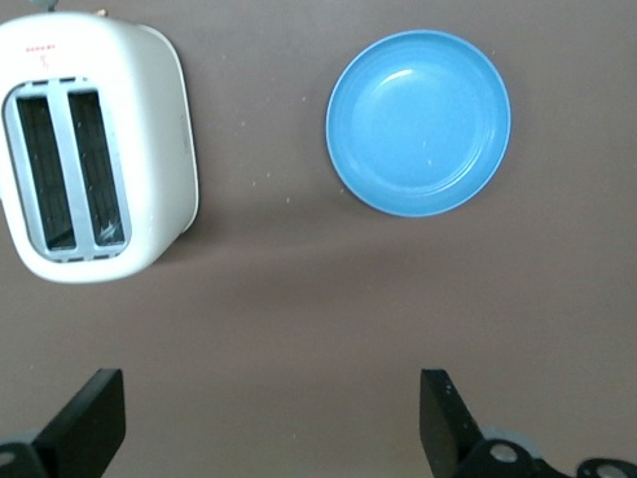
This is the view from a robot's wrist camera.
The width across the blue plate works out to 8 inches.
From where the picture was taken, the blue plate is about 22 inches away.
